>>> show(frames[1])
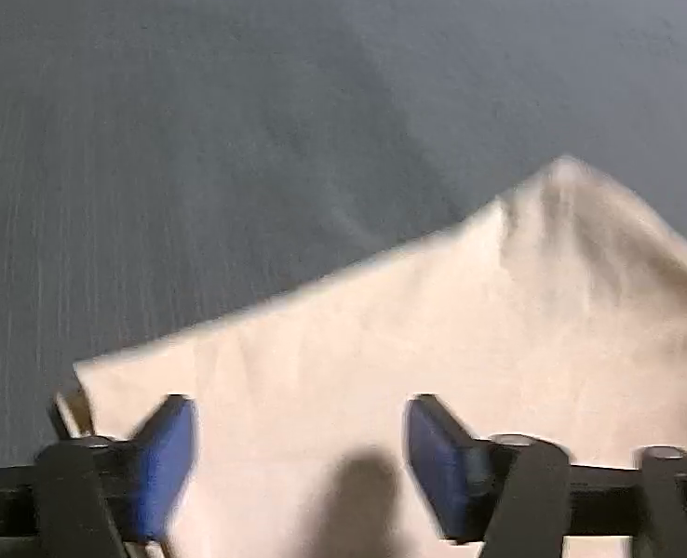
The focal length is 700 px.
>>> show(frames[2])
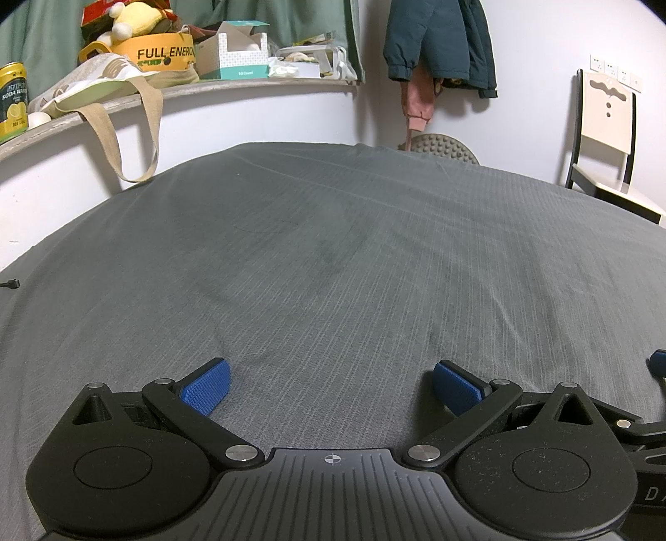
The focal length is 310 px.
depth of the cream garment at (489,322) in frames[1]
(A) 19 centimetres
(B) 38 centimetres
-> A
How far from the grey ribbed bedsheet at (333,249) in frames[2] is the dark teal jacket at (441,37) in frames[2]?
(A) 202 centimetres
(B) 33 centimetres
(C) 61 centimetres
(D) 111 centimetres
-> D
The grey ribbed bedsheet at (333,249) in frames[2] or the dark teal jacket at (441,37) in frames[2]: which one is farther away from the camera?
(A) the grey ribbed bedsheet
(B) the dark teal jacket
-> B
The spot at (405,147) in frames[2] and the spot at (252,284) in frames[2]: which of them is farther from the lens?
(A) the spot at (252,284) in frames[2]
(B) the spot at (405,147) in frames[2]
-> B
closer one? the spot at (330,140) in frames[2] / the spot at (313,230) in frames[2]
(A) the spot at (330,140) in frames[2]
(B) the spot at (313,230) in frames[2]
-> B
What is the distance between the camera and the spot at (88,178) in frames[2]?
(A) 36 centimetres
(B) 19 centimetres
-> A
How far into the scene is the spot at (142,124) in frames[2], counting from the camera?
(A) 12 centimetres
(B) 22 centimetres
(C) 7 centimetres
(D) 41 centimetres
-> D
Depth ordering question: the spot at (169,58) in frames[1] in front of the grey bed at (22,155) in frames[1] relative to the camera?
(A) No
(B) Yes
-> A
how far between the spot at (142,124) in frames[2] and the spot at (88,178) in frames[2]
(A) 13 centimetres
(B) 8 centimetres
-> A
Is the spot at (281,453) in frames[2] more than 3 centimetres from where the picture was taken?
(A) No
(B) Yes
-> B
